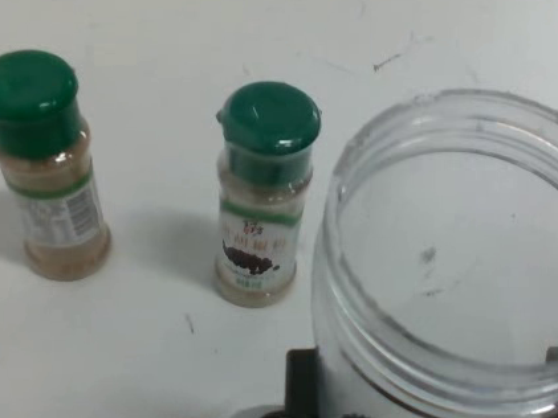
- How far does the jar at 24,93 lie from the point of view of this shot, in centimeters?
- 29.0 cm
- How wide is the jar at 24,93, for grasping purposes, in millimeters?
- 33 mm
